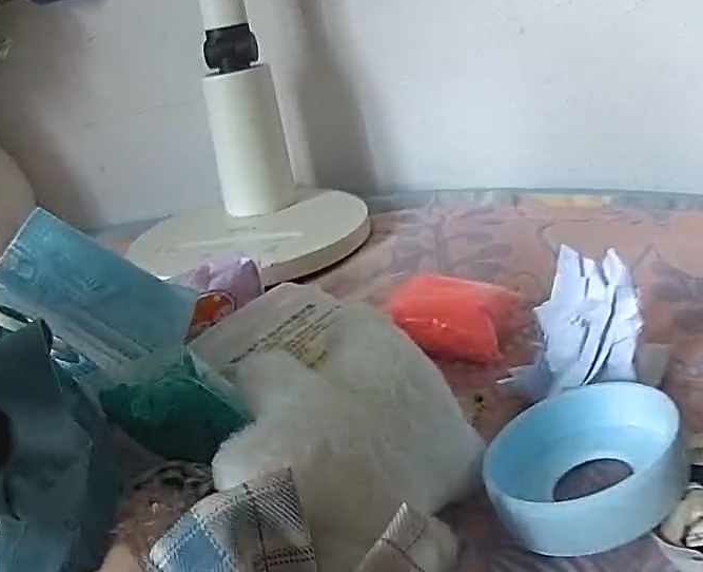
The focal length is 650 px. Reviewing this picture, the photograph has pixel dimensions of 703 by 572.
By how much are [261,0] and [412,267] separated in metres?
0.24

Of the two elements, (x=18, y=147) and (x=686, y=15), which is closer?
(x=686, y=15)

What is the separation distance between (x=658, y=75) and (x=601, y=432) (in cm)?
31.4

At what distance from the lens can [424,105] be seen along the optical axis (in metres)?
0.46

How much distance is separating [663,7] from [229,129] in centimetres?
30.7

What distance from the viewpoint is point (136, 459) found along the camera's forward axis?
18.7 cm

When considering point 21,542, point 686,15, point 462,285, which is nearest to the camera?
point 21,542

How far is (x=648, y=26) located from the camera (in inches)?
15.63

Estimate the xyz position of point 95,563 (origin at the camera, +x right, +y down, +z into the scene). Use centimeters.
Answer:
(-6.6, 6.9, 14.7)

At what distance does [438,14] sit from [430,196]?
133 millimetres

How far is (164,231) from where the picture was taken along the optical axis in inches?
17.28

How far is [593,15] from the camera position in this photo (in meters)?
0.40

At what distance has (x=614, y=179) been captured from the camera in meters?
0.46

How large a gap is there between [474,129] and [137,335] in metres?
0.31

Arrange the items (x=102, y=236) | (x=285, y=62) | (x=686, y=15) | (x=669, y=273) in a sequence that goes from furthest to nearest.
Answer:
(x=102, y=236) > (x=285, y=62) > (x=686, y=15) > (x=669, y=273)

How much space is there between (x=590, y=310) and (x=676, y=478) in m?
0.07

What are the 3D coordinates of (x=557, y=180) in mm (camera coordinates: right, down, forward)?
(152, -84, 470)

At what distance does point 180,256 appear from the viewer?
0.39 metres

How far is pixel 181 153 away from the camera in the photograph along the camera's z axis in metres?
0.52

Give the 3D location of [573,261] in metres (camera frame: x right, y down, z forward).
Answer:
(0.082, -0.012, 0.234)

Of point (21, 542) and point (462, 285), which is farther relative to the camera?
point (462, 285)

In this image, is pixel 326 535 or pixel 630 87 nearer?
pixel 326 535

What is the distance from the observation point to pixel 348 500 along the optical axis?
0.16 m
